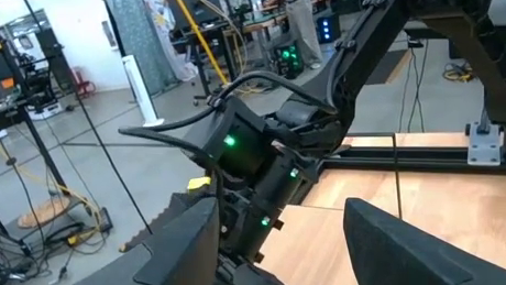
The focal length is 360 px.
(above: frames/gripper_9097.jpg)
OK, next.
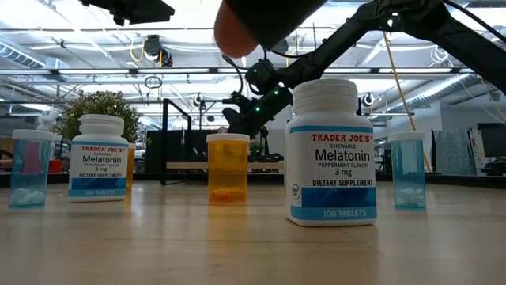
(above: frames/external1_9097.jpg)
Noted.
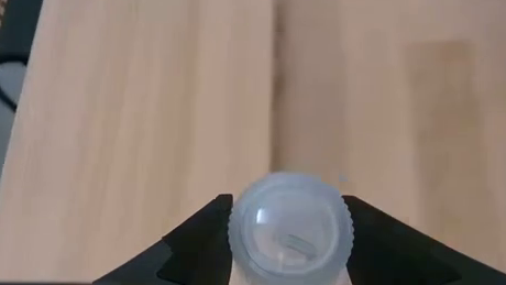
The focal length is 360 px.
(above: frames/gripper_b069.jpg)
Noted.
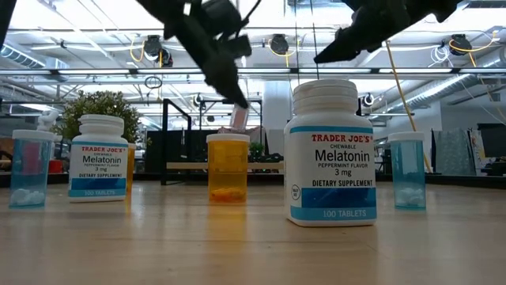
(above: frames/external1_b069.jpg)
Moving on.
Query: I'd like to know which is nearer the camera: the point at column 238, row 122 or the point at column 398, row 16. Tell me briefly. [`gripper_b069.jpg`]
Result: Closer: the point at column 238, row 122
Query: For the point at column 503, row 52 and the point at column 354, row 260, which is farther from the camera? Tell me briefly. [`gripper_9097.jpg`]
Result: The point at column 503, row 52, I'd say.
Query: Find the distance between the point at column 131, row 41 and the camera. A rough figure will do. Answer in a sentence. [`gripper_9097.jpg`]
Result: I'd say 18 feet.
